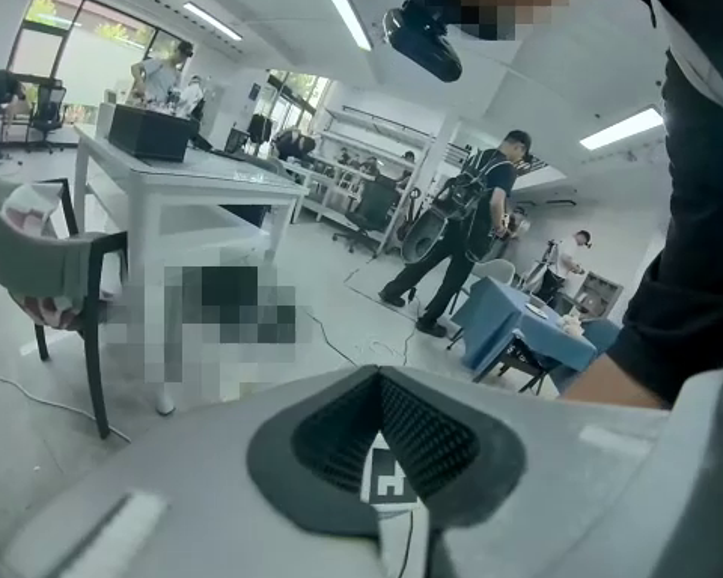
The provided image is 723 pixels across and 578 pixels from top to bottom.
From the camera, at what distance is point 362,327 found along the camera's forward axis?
5.140ft

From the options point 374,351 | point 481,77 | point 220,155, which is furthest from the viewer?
point 481,77

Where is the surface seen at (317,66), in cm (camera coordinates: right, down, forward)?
(-90.9, -408.6, 300.0)

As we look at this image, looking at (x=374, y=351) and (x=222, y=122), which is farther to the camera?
(x=222, y=122)

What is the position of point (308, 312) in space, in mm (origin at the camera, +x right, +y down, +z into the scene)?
(-347, 155, 1471)

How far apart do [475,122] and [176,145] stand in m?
4.126

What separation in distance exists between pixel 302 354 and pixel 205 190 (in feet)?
3.029

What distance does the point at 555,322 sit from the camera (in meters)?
1.036

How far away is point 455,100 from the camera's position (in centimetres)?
266.3

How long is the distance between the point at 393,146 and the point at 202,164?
12.147 ft

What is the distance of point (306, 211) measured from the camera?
380.3 cm

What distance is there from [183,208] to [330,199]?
3329 millimetres

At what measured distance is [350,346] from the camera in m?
1.342

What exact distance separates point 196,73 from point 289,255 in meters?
4.615

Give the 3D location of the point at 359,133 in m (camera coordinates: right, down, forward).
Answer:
(-0.067, -2.692, 3.360)

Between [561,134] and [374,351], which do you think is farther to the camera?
[561,134]

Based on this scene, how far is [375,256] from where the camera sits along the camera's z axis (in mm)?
3138

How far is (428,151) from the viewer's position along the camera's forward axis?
10.167 feet

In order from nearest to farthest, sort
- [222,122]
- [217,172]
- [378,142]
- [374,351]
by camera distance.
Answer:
[217,172], [374,351], [378,142], [222,122]

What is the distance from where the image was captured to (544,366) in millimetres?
1152

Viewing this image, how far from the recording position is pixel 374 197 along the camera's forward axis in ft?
9.941

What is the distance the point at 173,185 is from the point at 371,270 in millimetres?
2313
